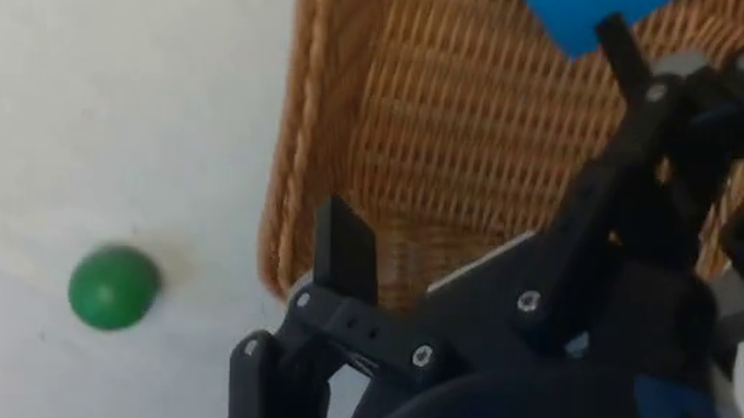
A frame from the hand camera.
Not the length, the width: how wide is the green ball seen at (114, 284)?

Best guess: 4.1 cm.

